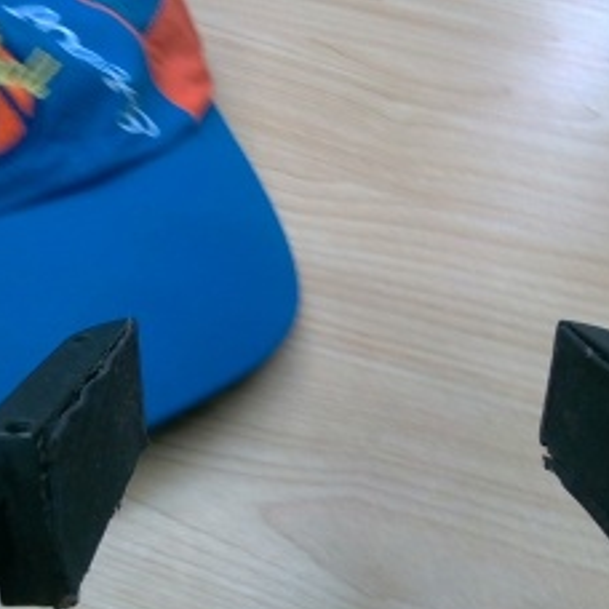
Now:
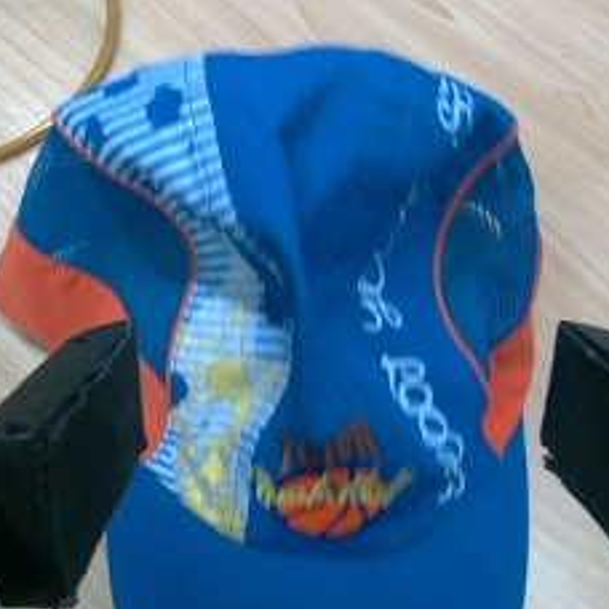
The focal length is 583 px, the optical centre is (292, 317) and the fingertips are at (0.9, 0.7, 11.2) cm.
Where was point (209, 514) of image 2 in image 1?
out of view
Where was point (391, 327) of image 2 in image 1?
out of view
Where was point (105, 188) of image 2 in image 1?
out of view
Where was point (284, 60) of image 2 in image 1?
out of view
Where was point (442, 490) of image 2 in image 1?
[121, 118]
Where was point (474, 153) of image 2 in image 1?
out of view
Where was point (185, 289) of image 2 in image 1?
out of view
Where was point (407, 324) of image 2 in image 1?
out of view
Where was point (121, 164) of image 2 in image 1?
out of view
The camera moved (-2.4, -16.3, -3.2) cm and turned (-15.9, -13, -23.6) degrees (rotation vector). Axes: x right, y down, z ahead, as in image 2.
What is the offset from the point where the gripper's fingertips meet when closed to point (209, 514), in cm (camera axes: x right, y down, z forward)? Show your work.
In image 1: out of view, so can't triangulate
Depth by eye ~ 18.2 cm
Right of the camera = (x - centre x) * depth / focal length = (209 - 292) * 18.2 / 583 = -2.6 cm
Down from the camera = (y - centre y) * depth / focal length = (514 - 317) * 18.2 / 583 = 6.1 cm
From the fingertips = (right, down, depth) - fingertips = (-2.6, 6.1, 18.2) - (0.9, 0.7, 11.2) = (-3.5, 5.4, 7.0) cm
Between the fingers? no
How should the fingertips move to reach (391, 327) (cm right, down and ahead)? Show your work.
In image 1: out of view, so can't triangulate
Depth by eye ~ 17.6 cm
Right of the camera = (x - centre x) * depth / focal length = (391 - 292) * 17.6 / 583 = 3.0 cm
Down from the camera = (y - centre y) * depth / focal length = (327 - 317) * 17.6 / 583 = 0.3 cm
From the fingertips = (right, down, depth) - fingertips = (3.0, 0.3, 17.6) - (0.9, 0.7, 11.2) = (2.1, -0.4, 6.4) cm
Between the fingers? no
